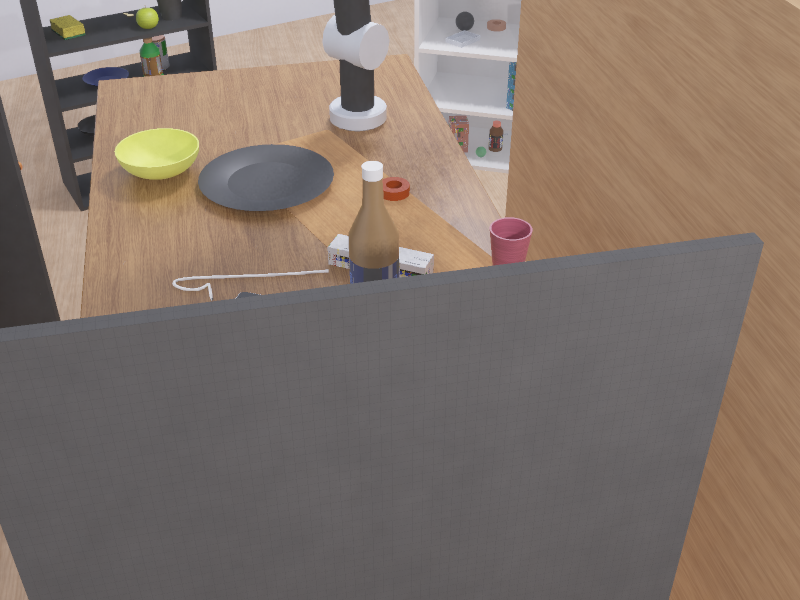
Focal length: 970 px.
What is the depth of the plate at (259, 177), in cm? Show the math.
Physical size ≈ 26.7 cm
Endpoints: (198, 177), (332, 177)
Size in pixels = 332 − 198 = 134 px
Distance = focal length × physical size ÷ size in pixels = 970 × 26.7 ÷ 134 = 193.3 cm
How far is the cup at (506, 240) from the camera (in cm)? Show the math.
Physical size ≈ 6.3 cm
Endpoints: (491, 242), (529, 239)
Size in pixels = √((529 − 491)² + (242 − 239)²) = 38 px
Distance = focal length × physical size ÷ size in pixels = 970 × 6.3 ÷ 38 = 160.8 cm
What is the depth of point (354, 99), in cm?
209.6
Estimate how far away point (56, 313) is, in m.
2.630
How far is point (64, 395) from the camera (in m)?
0.895
